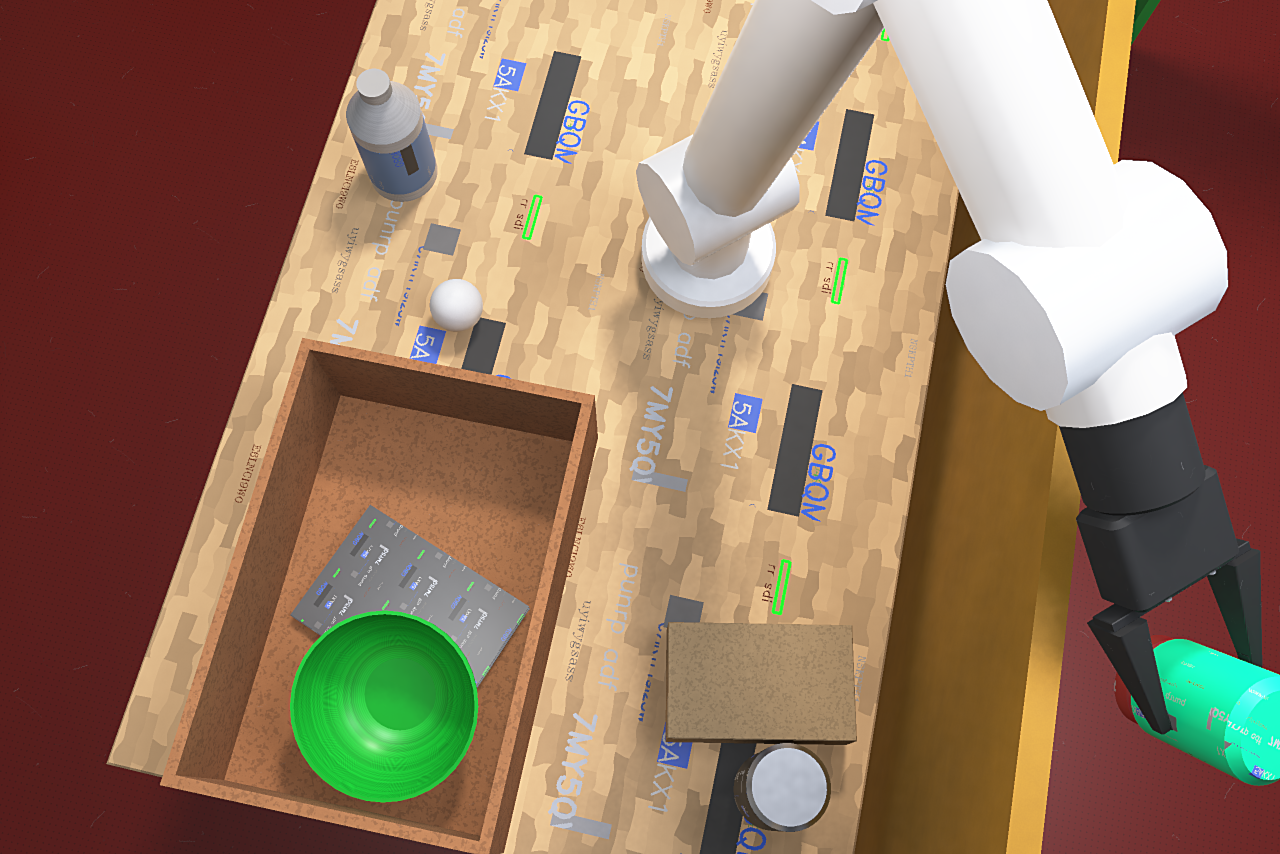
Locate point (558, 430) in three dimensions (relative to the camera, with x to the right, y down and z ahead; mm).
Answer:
(-76, 3, 1103)

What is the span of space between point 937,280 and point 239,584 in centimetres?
71.6

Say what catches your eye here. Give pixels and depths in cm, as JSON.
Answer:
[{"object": "jar", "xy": [1215, 709], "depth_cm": 68.9}, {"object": "can", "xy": [782, 788], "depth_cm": 91.6}]

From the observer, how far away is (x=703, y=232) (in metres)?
1.01

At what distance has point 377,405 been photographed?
3.728 feet

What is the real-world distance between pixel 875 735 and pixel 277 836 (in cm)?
88.7

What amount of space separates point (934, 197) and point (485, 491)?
54.6 cm

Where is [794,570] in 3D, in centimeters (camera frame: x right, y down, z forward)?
(14.2, 13.2, 109.3)

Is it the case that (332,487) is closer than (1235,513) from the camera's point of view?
Yes

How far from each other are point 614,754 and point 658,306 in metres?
0.43

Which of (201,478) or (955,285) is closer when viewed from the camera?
(955,285)

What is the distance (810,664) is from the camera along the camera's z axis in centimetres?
101.2

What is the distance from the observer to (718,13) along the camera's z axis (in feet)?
4.21

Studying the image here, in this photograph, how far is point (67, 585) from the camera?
1.72m

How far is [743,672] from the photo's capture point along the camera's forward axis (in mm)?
1009

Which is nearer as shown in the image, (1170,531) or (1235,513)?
(1170,531)

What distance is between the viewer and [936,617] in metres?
1.01

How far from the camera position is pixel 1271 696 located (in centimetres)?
68.0
